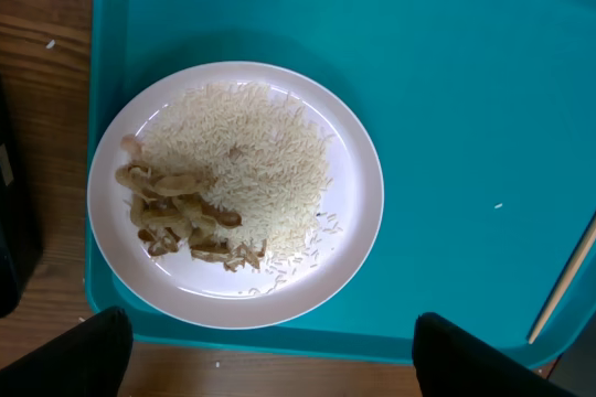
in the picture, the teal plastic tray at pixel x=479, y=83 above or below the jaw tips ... above
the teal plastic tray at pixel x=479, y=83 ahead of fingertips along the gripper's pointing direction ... 6.6 in
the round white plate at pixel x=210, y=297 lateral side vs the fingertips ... left
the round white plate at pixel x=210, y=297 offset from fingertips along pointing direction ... 5.4 in
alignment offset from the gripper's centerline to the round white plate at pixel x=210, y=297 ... 1.8 in left; 4.4 in down
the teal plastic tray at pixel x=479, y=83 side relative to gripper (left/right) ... right
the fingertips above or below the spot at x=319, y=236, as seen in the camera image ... below
